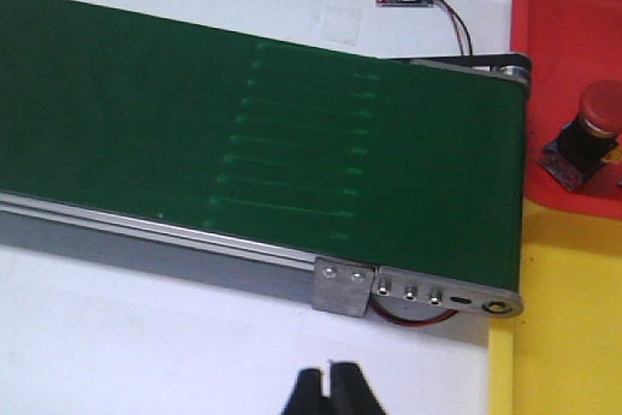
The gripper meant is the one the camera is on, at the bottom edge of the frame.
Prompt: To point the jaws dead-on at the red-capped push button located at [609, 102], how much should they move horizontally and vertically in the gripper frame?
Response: right by 16.9 centimetres; up by 2.8 centimetres

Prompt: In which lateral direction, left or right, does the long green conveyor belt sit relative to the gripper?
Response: left

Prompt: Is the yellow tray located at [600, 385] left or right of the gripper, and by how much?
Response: right by 16.5 centimetres

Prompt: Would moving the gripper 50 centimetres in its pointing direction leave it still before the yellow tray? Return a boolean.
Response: false

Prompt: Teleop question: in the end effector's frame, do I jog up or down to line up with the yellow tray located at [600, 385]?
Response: down

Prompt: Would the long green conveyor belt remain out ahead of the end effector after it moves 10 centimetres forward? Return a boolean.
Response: true

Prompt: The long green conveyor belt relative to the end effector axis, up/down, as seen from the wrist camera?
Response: up by 0.7 centimetres

